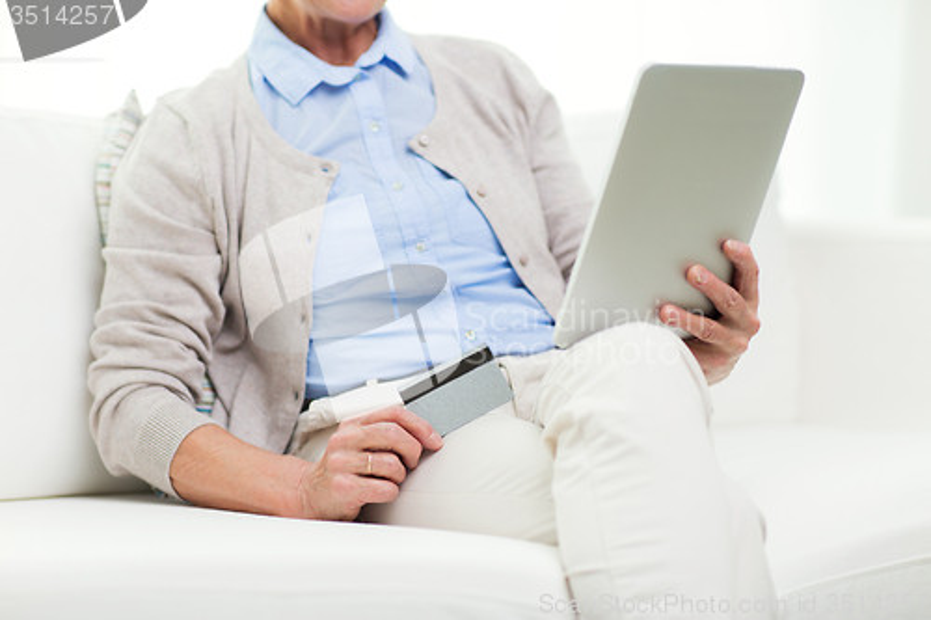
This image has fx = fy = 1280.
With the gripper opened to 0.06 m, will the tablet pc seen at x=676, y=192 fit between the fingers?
no
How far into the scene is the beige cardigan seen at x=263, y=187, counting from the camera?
1.38 m
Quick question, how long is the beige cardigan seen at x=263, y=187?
0.55 m
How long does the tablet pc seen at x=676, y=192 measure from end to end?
0.31 m
